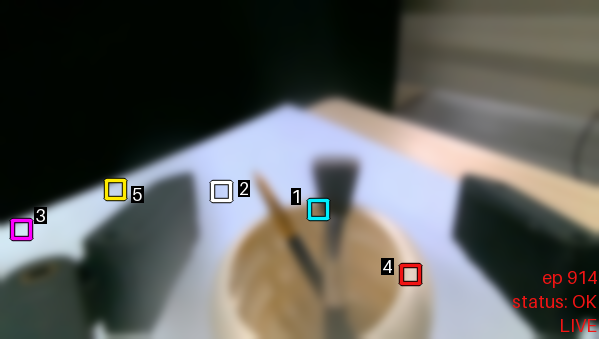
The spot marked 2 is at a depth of 35.8 cm.
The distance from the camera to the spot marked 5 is 39.9 cm.
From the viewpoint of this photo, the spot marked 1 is 17.0 cm away.
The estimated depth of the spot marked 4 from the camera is 12.4 cm.
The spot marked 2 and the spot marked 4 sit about 27.1 cm from each other.
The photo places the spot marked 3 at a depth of 35.8 cm.
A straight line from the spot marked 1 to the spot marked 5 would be 34.0 cm long.
